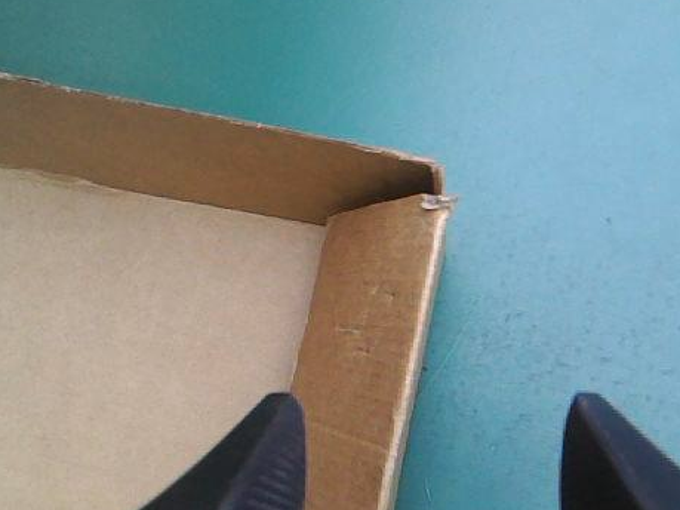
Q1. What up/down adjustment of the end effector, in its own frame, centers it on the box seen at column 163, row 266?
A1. down: 6.2 cm

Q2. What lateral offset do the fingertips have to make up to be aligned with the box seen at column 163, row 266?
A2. left: 13.0 cm

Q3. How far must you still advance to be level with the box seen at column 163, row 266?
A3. 23.6 cm

